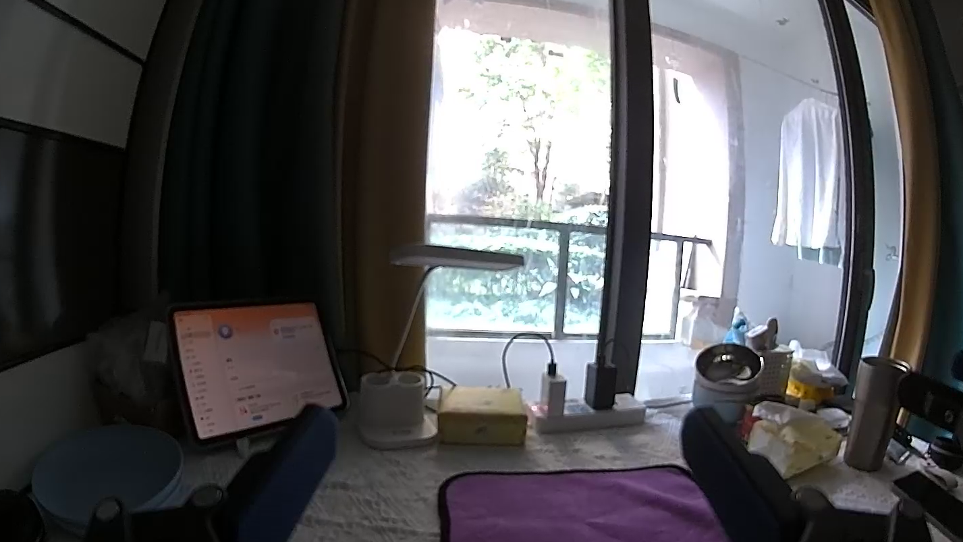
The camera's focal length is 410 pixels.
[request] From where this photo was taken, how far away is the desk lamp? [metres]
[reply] ~0.535 metres.
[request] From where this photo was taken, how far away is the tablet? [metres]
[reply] ~0.458 metres.
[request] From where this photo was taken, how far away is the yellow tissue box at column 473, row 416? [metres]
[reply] ~0.527 metres.
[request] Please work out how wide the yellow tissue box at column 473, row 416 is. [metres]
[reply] ~0.116 metres.
